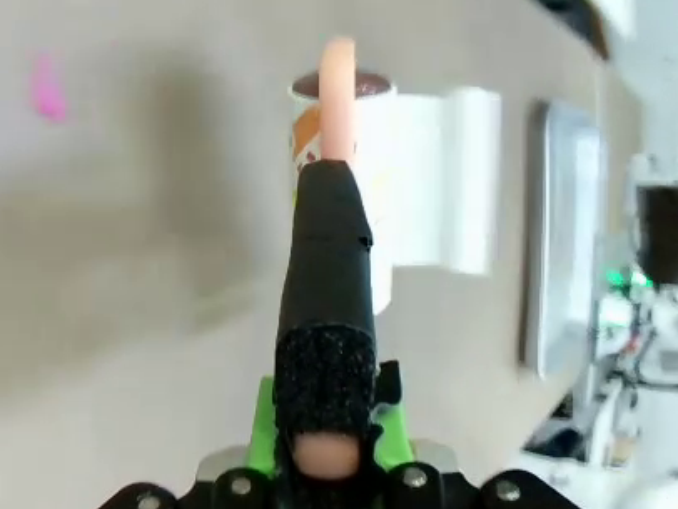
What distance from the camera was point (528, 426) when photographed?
2.674 ft

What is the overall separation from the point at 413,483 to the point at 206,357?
0.22 meters

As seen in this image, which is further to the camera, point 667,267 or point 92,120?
point 667,267

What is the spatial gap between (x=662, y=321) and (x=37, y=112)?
2.15 meters

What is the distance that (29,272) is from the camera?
8.55 inches

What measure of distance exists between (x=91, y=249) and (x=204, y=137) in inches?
3.19

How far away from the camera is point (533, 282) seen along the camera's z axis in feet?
2.39

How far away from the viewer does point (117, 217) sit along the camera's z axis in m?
0.25

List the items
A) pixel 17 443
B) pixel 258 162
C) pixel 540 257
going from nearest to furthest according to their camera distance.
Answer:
1. pixel 17 443
2. pixel 258 162
3. pixel 540 257

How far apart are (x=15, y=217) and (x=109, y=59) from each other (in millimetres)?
78

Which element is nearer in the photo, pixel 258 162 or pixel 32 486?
pixel 32 486

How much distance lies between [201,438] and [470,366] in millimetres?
362

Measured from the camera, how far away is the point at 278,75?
32.2 centimetres

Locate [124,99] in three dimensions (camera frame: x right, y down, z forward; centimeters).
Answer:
(-9.2, -6.7, 24.3)

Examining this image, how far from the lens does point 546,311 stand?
793 mm

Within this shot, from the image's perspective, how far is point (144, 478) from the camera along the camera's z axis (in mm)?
276

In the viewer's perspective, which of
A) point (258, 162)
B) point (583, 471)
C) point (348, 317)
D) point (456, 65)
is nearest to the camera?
point (348, 317)

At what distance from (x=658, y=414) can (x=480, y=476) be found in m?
3.46

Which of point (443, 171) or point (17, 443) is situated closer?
point (17, 443)

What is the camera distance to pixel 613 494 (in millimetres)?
894

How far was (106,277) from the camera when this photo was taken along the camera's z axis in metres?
0.25

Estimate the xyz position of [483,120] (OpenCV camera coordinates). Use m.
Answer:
(0.085, -0.076, 0.340)

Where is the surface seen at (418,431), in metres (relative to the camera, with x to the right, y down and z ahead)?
(0.072, 0.156, 0.519)
